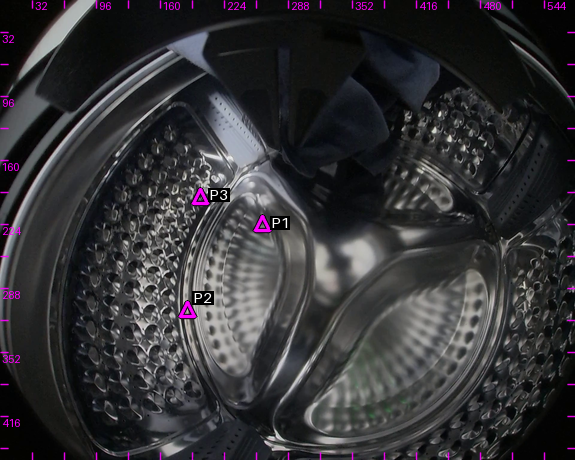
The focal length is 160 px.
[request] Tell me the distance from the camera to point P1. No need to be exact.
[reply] It's 241mm away.
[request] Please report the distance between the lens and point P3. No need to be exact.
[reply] Roughly 250mm.
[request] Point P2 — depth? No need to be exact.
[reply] It's roughly 203mm from the lens.
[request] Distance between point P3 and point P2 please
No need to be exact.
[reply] Roughly 193mm.
